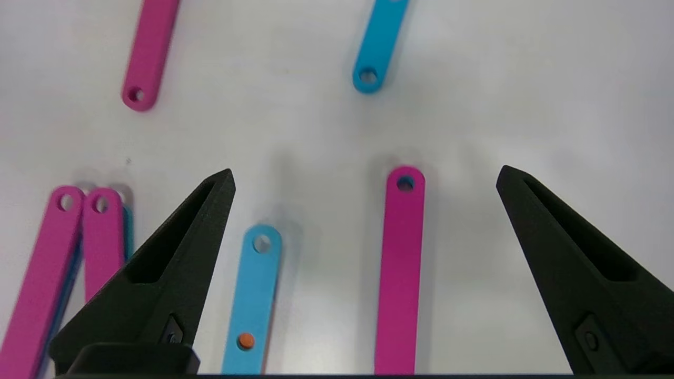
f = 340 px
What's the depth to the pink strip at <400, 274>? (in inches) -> It's about 6.7 inches away.
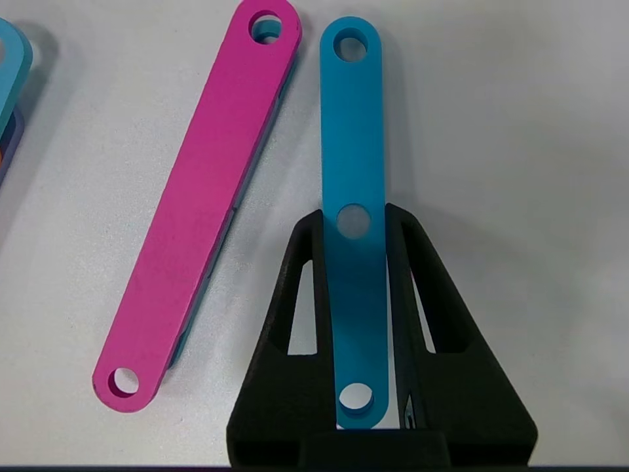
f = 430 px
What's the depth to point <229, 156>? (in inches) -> It's about 4.8 inches away.
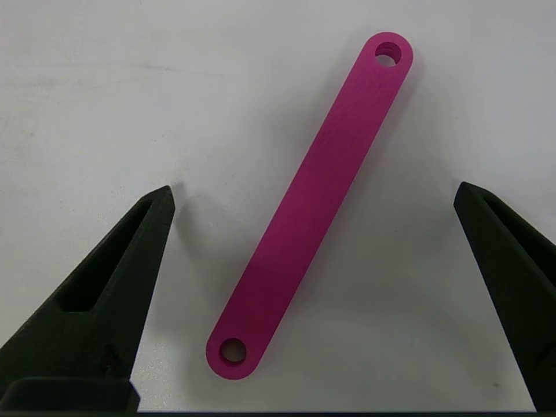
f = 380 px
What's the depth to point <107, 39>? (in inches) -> It's about 5.7 inches away.
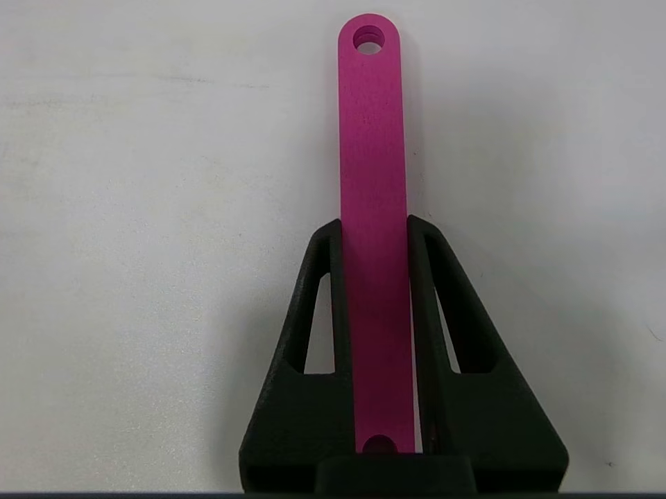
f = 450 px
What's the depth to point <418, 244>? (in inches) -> It's about 4.3 inches away.
